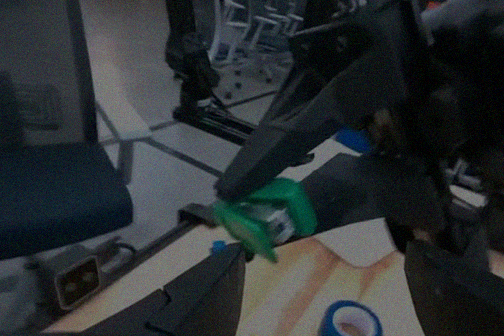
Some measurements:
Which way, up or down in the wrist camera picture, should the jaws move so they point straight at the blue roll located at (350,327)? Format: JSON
{"value": "down"}

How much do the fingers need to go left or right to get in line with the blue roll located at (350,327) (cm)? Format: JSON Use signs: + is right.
{"right_cm": 5.2}

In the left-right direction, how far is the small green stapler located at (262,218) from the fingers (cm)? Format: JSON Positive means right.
{"right_cm": -1.9}

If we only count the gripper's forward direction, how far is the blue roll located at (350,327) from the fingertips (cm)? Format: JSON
{"value_cm": 21.3}

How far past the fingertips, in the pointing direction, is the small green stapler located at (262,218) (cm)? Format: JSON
{"value_cm": 1.5}

